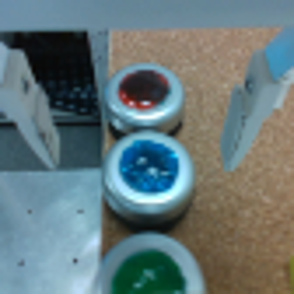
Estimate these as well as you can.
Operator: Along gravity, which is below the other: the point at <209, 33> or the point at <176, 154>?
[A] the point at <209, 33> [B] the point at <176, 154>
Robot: A
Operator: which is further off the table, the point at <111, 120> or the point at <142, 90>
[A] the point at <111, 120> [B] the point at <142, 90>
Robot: B
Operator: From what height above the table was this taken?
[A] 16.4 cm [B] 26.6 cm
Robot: B
